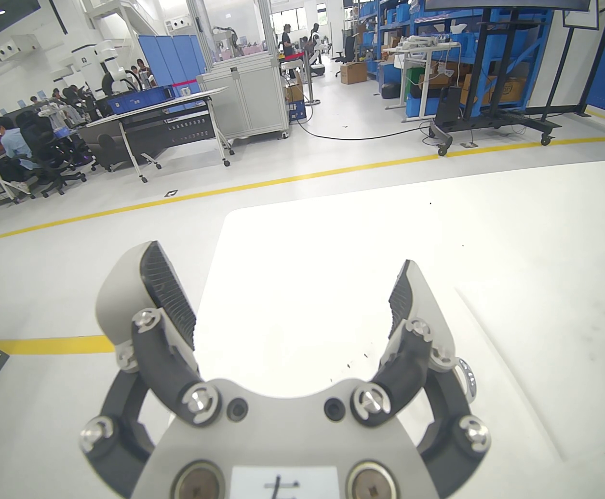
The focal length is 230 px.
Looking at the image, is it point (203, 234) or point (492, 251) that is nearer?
point (492, 251)

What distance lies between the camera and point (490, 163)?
1827mm

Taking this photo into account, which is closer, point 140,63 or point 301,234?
point 301,234

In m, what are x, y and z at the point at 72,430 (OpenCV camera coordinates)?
(-0.929, 0.732, 0.787)

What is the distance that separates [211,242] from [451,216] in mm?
1438

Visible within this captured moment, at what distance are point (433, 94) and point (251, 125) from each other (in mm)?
2097

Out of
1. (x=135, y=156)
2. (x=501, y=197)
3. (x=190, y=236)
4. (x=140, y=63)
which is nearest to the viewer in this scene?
(x=501, y=197)

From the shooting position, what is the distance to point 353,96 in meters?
3.966

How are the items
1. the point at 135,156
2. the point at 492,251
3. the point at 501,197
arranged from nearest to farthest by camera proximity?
the point at 492,251 < the point at 501,197 < the point at 135,156

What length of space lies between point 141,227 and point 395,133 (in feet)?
8.706

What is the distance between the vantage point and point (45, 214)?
7.590 ft

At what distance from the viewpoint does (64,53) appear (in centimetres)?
276.5

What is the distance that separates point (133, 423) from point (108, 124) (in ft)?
12.624

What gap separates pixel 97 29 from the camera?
287.7cm

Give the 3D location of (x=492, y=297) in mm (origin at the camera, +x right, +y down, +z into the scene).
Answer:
(244, 61, 295)

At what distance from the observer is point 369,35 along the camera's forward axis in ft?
14.672

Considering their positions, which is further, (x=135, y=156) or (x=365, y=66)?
(x=365, y=66)

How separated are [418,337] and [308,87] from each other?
5.627 metres

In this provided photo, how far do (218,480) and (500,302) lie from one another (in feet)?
1.184

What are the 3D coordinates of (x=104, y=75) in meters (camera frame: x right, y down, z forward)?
(-2.549, -2.243, 2.633)

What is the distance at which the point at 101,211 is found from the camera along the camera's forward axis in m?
2.135

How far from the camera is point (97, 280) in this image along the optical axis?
1.408m

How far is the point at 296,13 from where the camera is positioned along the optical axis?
4.977 meters
